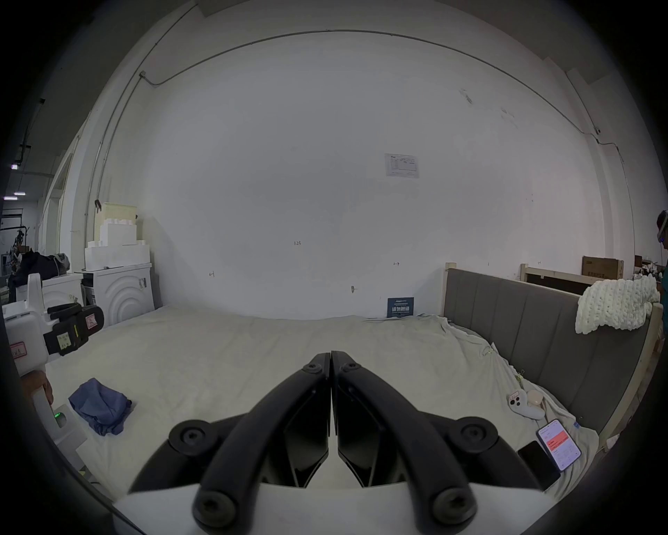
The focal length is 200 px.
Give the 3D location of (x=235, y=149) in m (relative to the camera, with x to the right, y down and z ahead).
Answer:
(-0.712, -0.848, 1.134)

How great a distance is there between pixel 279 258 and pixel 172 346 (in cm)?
78.9

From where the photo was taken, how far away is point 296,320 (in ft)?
3.746

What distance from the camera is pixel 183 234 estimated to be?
1.207 meters

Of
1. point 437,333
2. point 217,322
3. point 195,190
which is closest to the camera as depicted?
point 437,333

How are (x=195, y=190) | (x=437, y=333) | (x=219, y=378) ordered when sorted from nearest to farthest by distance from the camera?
(x=219, y=378) → (x=437, y=333) → (x=195, y=190)

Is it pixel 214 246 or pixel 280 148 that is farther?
pixel 214 246

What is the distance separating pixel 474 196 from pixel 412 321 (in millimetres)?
982

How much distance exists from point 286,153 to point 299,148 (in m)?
0.092

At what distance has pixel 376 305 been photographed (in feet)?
3.972

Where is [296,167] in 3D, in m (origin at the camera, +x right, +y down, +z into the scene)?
(-0.242, -0.644, 1.145)

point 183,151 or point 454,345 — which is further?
point 183,151

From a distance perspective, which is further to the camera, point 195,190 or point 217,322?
point 195,190

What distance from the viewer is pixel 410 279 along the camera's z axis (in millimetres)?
1193

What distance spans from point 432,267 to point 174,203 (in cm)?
198.1

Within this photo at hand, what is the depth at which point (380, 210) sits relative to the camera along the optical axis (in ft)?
3.808

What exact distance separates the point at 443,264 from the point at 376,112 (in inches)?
45.47

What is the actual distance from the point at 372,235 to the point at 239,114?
137.4 cm

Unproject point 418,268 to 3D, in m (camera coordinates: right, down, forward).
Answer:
(0.530, 0.000, 1.185)

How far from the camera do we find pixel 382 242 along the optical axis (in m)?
1.179

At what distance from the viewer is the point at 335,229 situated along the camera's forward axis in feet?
3.865

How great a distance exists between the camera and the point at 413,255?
118.0cm

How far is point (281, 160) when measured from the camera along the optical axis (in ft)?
3.743
